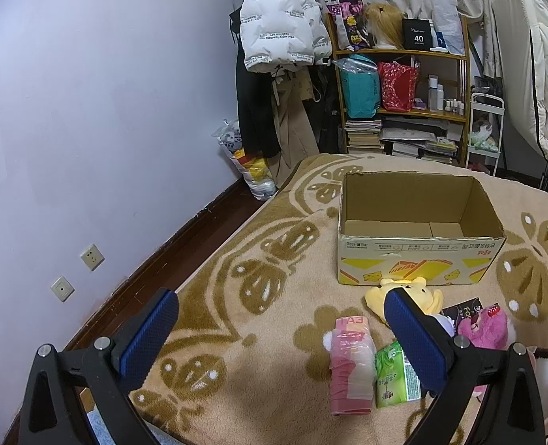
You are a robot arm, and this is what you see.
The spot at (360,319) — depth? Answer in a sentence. That's 29.0 centimetres.
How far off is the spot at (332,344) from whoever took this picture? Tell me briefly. Roughly 27.3 centimetres from the viewpoint.
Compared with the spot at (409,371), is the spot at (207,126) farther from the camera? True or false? True
